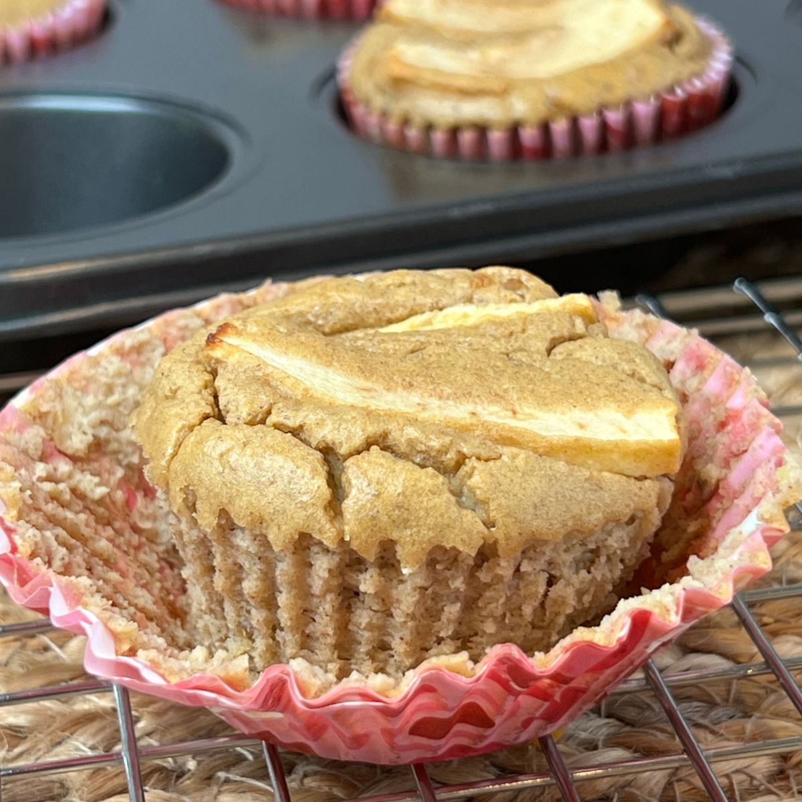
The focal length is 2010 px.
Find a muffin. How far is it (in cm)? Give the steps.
Pixel: (408, 468)
Edges: (164, 492), (681, 440)
Apparent span = √((681 - 164)² + (492 - 440)²) = 520 px
Real span ≈ 6.6 cm
Depth = focal length × real span / apparent span = 2010 × 6.6 / 520 = 25.5 cm
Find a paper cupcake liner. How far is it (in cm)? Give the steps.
Pixel: (562, 131)
Edges: (360, 135), (722, 103)
Apparent span = √((722 - 360)² + (135 - 103)²) = 363 px
Real span ≈ 6.6 cm
Depth = focal length × real span / apparent span = 2010 × 6.6 / 363 = 36.5 cm
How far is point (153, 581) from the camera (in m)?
0.277
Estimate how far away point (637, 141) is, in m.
0.368
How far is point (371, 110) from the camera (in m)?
0.372
